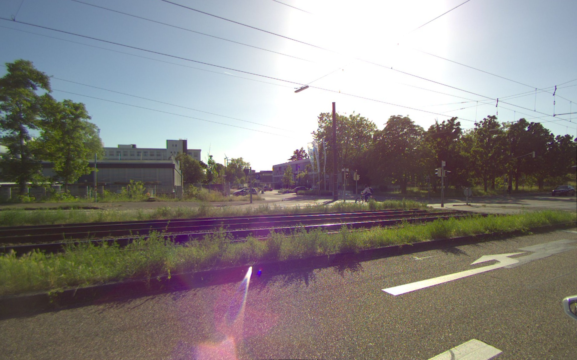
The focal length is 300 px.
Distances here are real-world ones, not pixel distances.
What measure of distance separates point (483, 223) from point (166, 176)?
4267 centimetres

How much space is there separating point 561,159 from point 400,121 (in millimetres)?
42351

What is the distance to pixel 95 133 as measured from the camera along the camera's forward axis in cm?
7999

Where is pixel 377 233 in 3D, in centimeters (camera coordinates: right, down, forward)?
(199, 113, 679)

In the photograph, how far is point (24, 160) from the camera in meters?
21.5

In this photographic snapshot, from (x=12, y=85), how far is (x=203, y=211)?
19.7 meters

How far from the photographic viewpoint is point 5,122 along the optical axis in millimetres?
20576

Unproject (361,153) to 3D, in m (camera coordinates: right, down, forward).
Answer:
(14.06, -5.42, 58.71)

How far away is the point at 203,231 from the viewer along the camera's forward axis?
8.33 meters

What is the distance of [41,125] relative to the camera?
2405cm

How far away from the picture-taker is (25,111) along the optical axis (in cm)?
2213

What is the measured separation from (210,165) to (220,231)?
24878 mm

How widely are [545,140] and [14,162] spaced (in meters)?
87.2

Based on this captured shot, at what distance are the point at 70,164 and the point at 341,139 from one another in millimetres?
55010

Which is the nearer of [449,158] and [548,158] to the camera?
[449,158]

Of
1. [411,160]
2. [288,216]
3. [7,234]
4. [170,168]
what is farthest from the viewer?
[411,160]

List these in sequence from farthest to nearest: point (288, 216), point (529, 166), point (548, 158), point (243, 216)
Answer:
point (548, 158)
point (529, 166)
point (288, 216)
point (243, 216)

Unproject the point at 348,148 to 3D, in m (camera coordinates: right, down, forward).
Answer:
(12.79, -7.28, 65.44)

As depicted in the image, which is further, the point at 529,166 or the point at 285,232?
the point at 529,166

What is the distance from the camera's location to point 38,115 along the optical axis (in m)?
21.4

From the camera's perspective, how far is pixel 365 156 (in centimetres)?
5042

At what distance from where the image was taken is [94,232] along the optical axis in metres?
8.28

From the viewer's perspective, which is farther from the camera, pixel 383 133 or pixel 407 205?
pixel 383 133
